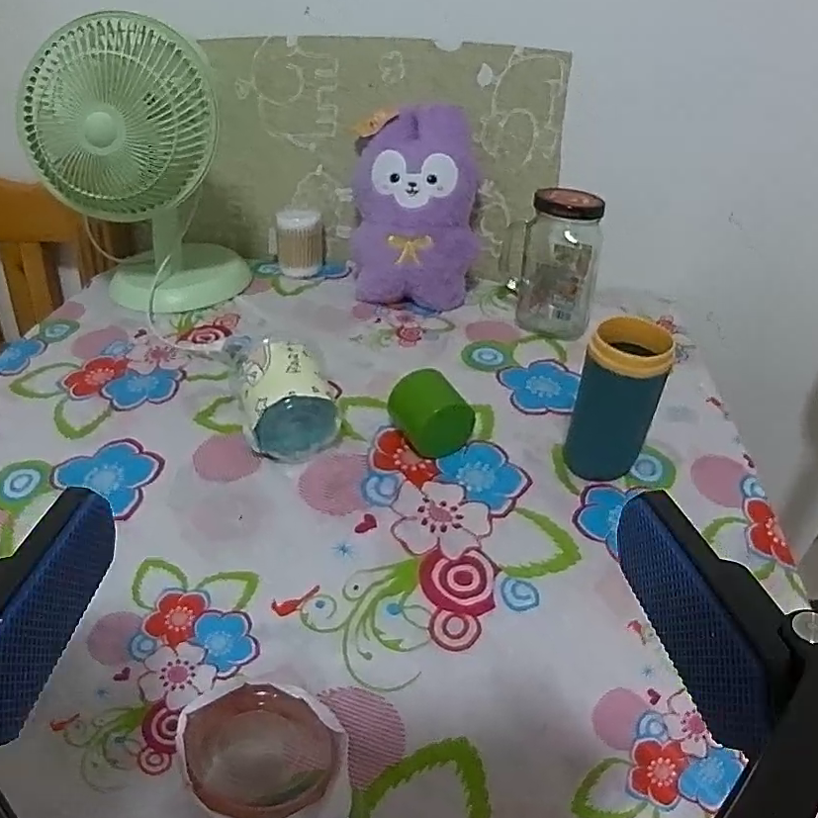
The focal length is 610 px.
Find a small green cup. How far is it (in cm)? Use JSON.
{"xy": [430, 410], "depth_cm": 41.6}
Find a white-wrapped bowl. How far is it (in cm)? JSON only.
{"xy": [267, 774], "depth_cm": 16.7}
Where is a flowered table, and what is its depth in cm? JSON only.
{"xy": [269, 585], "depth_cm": 32.9}
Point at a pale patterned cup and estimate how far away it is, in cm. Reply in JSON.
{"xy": [288, 400], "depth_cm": 40.3}
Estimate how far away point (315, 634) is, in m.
0.30
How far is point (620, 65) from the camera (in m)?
0.60
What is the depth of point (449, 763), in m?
0.23
